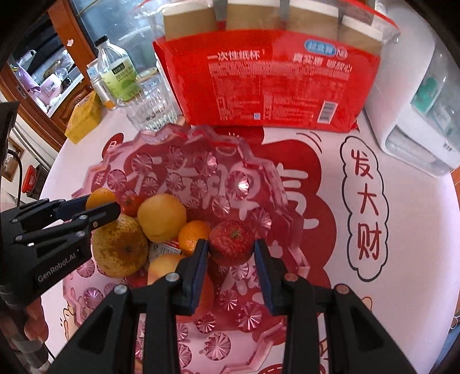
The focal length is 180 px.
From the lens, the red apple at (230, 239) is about 112 millimeters away.
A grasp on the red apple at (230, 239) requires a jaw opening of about 30 millimeters.
